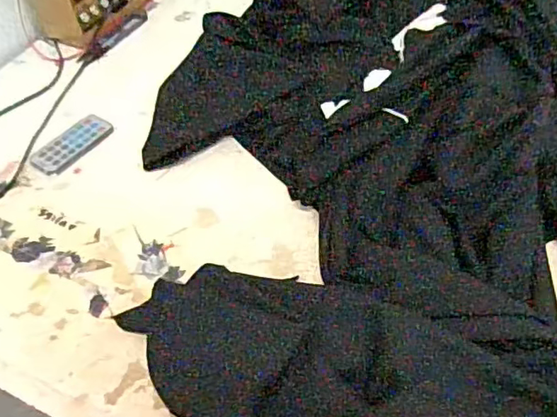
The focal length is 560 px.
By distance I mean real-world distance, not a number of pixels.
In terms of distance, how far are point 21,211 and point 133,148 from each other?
12.4cm

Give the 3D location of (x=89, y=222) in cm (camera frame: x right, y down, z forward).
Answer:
(-17.5, 1.5, 53.4)

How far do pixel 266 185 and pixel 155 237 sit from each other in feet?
0.375

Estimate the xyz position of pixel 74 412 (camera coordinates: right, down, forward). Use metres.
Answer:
(-0.149, 0.151, 0.411)

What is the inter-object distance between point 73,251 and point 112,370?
0.133 meters

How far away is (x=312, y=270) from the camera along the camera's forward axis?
0.468 m

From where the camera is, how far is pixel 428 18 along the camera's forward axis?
54.3 centimetres

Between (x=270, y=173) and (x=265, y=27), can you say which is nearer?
(x=270, y=173)

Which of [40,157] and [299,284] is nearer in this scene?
[299,284]

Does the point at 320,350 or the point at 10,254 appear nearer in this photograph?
the point at 320,350

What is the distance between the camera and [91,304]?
0.473 metres

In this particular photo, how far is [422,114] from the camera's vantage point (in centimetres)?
48.4

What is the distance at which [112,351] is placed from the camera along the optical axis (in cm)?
43.6

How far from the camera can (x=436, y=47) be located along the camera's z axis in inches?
20.45

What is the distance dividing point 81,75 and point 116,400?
1.372 feet

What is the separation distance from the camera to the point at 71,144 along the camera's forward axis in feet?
1.940

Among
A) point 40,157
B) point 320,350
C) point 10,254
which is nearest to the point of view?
point 320,350

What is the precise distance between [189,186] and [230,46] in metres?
0.173

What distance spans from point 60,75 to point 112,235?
0.269 meters

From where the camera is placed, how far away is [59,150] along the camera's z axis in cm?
58.9

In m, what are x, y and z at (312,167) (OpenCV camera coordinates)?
(0.032, -0.036, 0.509)

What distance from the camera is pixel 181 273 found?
47.8cm

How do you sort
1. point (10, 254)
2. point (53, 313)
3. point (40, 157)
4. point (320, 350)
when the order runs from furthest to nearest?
point (40, 157), point (10, 254), point (53, 313), point (320, 350)
